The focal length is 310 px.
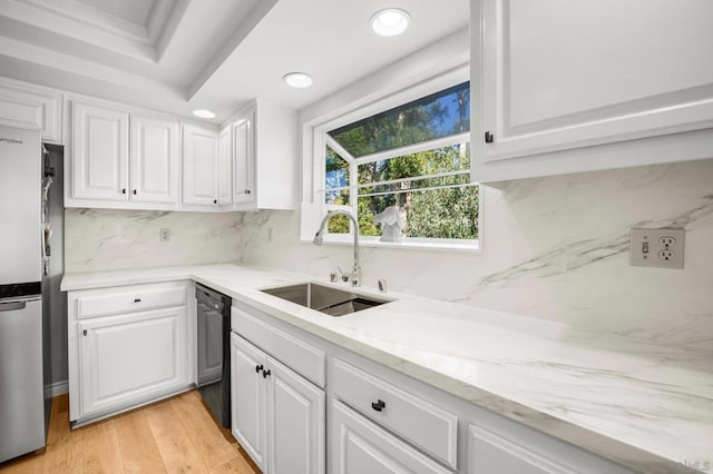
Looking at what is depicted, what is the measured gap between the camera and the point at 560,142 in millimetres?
817

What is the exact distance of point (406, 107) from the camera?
6.12 ft

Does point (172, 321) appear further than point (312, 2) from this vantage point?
Yes

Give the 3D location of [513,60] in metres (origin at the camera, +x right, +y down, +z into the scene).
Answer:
(0.45, -0.51, 0.90)

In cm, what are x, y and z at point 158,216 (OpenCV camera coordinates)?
(-170, -18, 270)

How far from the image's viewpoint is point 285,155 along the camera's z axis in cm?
235

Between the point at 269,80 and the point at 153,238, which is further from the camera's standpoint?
the point at 153,238

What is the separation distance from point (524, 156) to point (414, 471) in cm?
91

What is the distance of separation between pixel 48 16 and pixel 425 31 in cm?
191

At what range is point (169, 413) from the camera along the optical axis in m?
2.11

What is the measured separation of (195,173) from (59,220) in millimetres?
975

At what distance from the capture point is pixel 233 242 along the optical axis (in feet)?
10.3

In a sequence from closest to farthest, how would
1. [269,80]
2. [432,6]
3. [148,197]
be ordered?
1. [432,6]
2. [269,80]
3. [148,197]

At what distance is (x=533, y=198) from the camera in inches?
47.2

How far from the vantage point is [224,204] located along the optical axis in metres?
2.64

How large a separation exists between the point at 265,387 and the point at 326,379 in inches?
19.3

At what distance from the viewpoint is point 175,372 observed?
2.24 meters

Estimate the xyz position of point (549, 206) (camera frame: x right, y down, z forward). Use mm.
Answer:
(712, -113, 1155)

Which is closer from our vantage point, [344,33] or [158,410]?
[344,33]

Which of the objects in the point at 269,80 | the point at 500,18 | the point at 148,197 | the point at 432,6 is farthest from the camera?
the point at 148,197

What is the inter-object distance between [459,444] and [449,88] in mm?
1550

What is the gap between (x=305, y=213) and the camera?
2326 mm

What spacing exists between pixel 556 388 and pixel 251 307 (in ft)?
4.34
